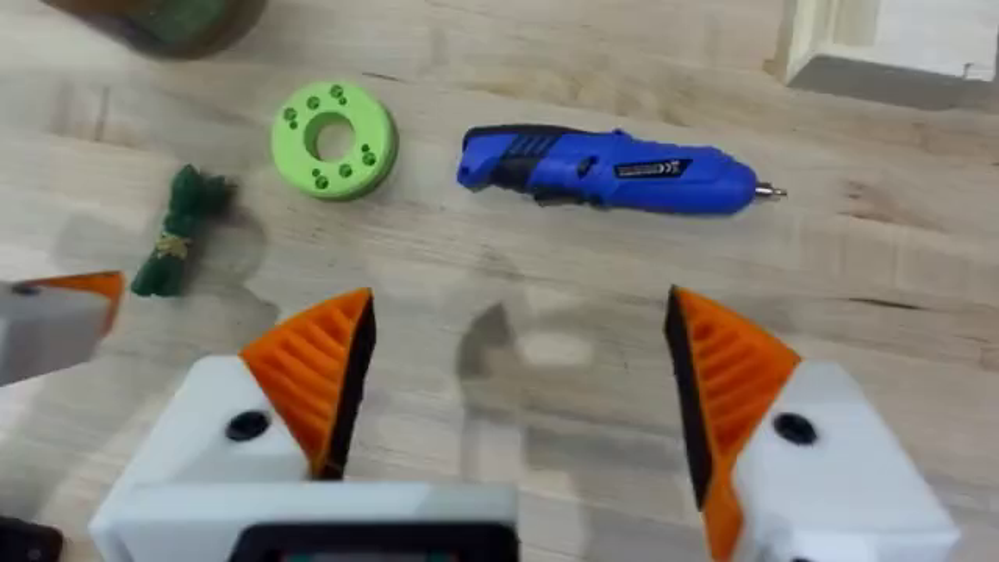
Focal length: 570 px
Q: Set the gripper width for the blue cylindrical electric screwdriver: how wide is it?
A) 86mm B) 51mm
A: B
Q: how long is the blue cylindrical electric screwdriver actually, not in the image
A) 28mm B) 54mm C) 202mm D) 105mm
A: C
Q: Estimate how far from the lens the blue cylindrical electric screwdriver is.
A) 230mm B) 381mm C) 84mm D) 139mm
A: B
